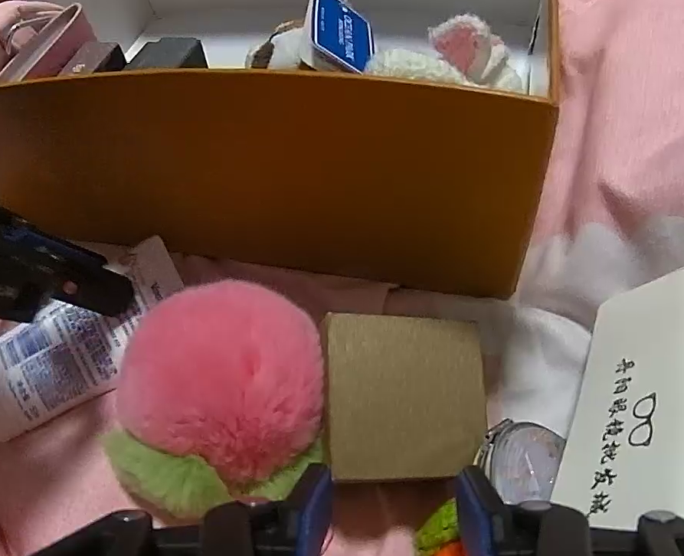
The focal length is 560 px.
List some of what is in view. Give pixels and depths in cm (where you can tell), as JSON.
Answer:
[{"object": "tube", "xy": [37, 363], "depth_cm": 22.9}, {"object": "white glasses case", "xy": [659, 409]}, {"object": "orange box", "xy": [253, 163], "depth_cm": 21.2}, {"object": "wristwatch", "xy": [522, 446], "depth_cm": 18.9}, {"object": "brown cardboard box", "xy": [401, 394], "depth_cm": 19.6}]

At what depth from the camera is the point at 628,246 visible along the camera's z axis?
21.8 centimetres

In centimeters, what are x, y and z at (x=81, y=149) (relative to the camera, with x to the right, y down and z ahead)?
(-11.4, -5.8, 22.9)

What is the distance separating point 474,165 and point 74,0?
1.013 ft

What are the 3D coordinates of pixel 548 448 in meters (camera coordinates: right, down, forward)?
(0.075, 0.061, 0.192)

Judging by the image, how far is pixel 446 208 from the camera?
0.676 feet

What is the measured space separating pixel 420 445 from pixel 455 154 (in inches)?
3.88

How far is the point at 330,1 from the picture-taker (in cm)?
26.5

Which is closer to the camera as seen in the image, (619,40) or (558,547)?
(558,547)

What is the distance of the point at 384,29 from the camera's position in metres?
0.362

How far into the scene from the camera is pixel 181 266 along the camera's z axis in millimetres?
282

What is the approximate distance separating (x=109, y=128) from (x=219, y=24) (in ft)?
0.742

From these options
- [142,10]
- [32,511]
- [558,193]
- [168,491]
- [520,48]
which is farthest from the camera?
[142,10]

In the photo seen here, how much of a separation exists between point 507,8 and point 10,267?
12.85 inches

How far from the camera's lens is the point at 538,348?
23.6 cm

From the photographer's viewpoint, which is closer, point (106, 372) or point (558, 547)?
point (558, 547)

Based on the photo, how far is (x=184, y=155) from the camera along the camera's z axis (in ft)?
0.711

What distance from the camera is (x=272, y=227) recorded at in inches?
9.65
